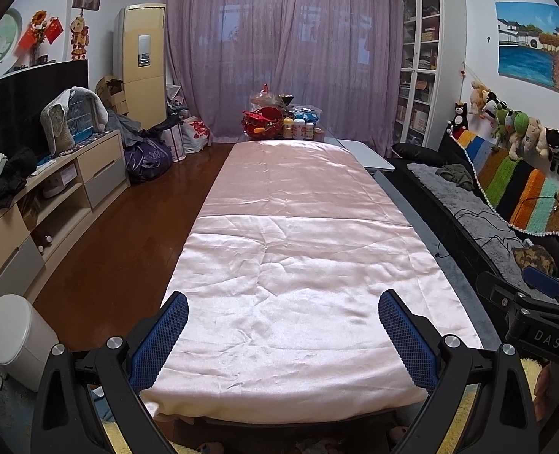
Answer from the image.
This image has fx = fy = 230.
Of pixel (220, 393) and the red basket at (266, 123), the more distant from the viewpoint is the red basket at (266, 123).
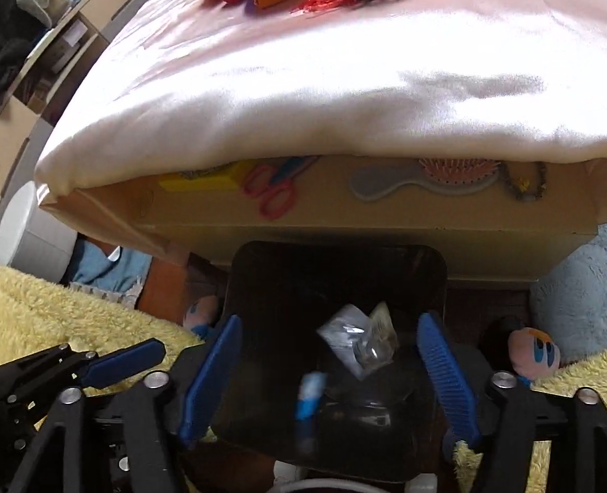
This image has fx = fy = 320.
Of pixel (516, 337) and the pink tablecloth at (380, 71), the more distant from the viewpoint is pixel (516, 337).
